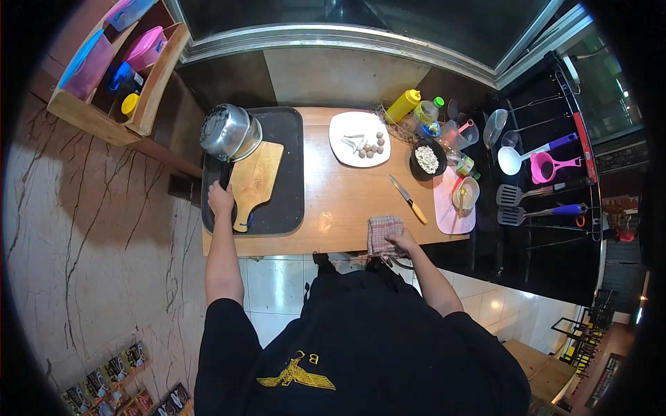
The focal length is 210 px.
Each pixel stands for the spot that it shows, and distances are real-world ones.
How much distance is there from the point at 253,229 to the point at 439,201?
0.691m

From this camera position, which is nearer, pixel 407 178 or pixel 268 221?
pixel 268 221

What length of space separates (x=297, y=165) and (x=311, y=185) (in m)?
0.084

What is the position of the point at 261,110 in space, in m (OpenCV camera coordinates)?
(-0.246, -0.384, 0.666)

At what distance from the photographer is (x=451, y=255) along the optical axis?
91.1 cm

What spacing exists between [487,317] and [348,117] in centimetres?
204.0

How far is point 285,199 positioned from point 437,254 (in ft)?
2.832

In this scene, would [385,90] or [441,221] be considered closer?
[385,90]

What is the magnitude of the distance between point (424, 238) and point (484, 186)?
1.112ft

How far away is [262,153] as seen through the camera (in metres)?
0.655

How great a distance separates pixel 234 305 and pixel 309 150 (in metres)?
0.543

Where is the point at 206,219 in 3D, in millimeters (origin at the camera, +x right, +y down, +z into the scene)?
(-414, 4, 630)

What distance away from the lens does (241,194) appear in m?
0.628

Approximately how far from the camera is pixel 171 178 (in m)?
0.670

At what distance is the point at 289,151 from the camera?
26.85 inches

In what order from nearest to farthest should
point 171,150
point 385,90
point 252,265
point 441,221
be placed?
point 171,150, point 385,90, point 441,221, point 252,265

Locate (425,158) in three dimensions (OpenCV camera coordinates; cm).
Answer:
(36.3, -22.6, 72.9)

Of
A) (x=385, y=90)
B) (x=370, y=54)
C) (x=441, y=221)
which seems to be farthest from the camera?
(x=441, y=221)

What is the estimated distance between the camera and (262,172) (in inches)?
25.43

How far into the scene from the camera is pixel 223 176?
1.961 ft

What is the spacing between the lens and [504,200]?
511 mm

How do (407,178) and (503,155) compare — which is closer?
(503,155)

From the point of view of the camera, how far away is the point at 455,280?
1.444m
